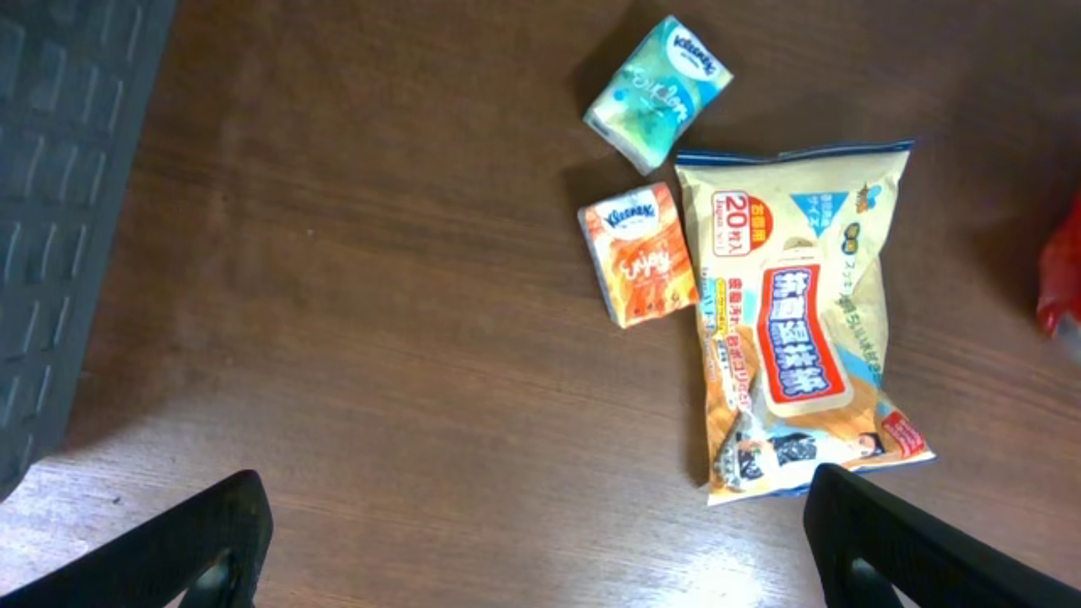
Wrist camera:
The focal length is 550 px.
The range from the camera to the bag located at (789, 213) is 12.6 in.
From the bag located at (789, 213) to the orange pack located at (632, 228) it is 3.7 in.
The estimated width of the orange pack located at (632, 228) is 2.1 in.
